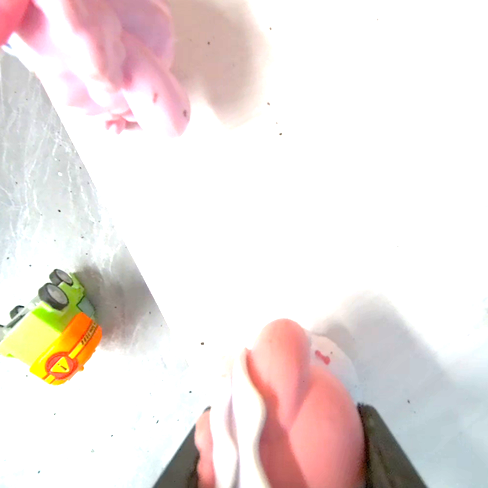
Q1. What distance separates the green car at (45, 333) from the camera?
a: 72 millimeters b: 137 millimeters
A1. b

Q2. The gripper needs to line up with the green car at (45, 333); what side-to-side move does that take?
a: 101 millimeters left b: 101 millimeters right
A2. a

